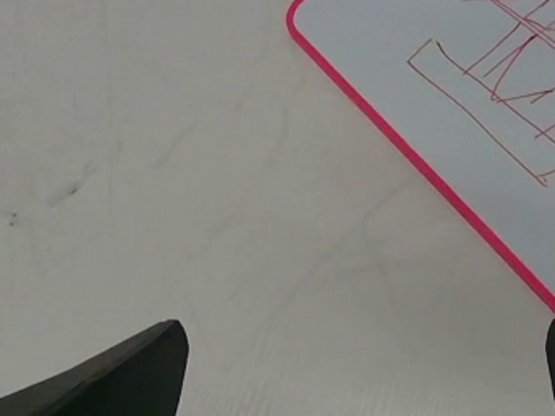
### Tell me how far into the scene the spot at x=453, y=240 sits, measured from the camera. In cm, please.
37.3 centimetres

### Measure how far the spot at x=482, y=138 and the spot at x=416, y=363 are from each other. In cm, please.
15.4 centimetres

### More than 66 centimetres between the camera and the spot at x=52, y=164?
No

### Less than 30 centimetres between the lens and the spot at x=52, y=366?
No

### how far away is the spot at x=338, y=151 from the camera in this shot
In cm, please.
42.3 centimetres

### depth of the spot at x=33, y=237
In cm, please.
45.4 centimetres

